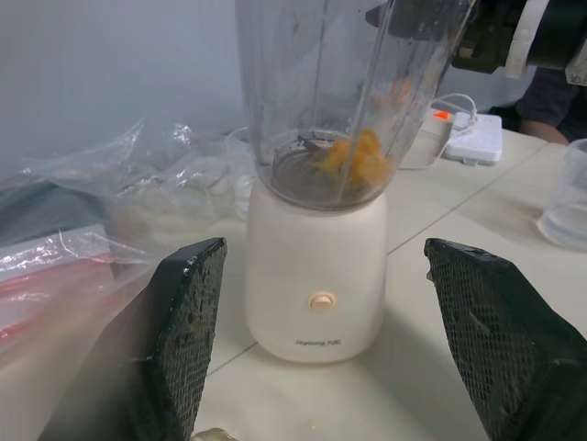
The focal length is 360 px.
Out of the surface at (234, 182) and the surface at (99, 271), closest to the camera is the surface at (99, 271).
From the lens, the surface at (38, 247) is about thirty-eight centimetres away.
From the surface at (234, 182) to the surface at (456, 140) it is forty centimetres.
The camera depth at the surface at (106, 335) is six centimetres.
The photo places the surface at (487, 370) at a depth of seven centimetres.
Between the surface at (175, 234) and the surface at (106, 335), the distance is forty-one centimetres.
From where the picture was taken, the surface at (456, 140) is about sixty-three centimetres away.
